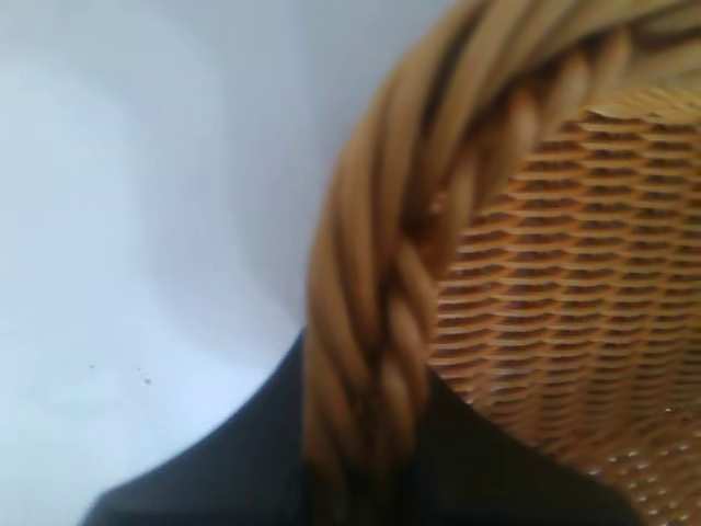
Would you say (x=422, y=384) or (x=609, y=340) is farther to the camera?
(x=609, y=340)

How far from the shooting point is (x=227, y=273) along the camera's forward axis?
17.7cm

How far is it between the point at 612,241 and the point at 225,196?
12.1 cm

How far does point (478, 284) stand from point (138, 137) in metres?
0.11

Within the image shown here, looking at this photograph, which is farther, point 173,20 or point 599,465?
point 599,465

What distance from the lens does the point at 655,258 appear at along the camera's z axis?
0.19m

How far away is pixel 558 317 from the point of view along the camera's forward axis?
18.4 centimetres

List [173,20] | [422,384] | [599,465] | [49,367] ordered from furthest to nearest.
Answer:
[599,465], [49,367], [173,20], [422,384]

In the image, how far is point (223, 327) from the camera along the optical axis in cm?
18.4

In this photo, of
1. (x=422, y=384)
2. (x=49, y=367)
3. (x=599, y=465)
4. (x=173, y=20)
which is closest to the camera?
(x=422, y=384)

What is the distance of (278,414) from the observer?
0.08 metres

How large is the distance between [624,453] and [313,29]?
0.609 feet

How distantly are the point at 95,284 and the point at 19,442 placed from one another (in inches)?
2.37

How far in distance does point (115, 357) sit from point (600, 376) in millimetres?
163

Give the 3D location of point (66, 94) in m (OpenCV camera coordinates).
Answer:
(-0.074, -0.039, 0.146)

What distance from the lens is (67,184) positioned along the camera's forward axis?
154 millimetres

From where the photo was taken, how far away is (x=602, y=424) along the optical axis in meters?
0.21

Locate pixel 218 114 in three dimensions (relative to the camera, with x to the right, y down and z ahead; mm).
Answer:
(-39, -37, 158)

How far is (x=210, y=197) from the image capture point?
0.17 m

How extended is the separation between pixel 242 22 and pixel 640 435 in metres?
0.20

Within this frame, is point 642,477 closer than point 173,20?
No

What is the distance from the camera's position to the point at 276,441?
7.3cm

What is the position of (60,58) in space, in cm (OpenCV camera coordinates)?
(-7.4, -4.7, 14.2)
